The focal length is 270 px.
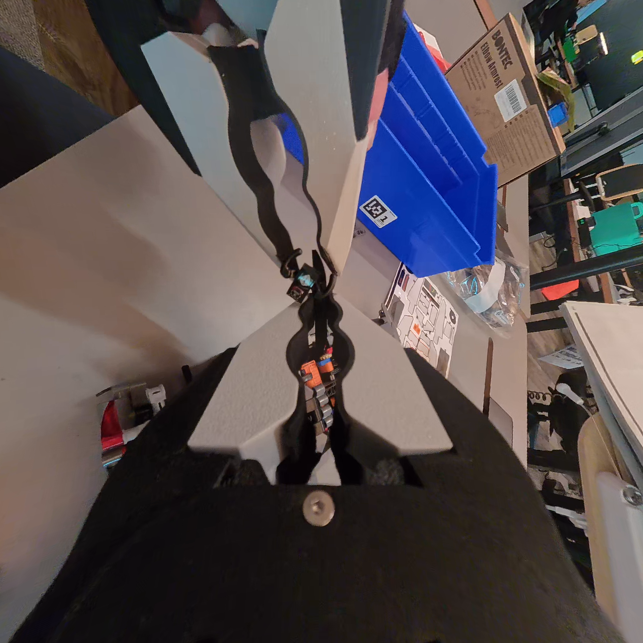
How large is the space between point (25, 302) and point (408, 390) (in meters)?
0.21

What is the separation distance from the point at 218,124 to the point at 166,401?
0.17m

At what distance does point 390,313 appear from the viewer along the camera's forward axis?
14.04 inches

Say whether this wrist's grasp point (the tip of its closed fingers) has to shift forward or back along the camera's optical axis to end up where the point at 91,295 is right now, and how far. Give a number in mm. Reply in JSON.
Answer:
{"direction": "forward", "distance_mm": 24}

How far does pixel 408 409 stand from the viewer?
73 millimetres

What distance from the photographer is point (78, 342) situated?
0.17 metres

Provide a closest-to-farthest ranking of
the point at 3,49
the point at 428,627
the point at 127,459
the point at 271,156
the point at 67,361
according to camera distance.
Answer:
the point at 428,627
the point at 127,459
the point at 271,156
the point at 67,361
the point at 3,49

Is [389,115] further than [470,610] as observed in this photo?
Yes

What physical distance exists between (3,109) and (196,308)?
9.68 inches

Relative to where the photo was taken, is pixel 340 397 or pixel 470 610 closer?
pixel 470 610

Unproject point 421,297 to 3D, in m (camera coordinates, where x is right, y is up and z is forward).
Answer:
(0.151, 0.036, 0.409)

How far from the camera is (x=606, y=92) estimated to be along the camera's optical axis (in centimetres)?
420.1

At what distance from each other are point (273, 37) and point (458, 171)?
1.534 feet

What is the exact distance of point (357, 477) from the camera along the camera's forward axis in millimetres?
252

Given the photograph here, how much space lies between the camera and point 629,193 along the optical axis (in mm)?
2046

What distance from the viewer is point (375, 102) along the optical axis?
9.3 cm

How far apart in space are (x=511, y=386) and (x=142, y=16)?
2.213 ft

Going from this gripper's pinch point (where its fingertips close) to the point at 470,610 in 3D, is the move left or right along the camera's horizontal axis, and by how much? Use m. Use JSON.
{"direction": "right", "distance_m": 0.021}

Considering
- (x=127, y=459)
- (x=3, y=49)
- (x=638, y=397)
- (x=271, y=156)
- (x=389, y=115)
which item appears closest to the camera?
(x=127, y=459)

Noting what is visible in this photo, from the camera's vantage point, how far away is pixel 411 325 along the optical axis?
37.9 cm

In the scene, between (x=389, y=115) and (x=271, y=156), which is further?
(x=389, y=115)

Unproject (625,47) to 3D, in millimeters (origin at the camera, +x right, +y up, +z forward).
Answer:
(4417, 3983, 3925)

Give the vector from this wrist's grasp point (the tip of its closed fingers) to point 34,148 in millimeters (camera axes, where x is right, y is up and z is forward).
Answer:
(-257, 140, 89)

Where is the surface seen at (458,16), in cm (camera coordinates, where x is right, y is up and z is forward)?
(43.4, 96.7, 85.7)

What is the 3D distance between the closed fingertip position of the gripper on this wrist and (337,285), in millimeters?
163

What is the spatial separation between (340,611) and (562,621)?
31 millimetres

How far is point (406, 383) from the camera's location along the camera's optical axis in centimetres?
8.0
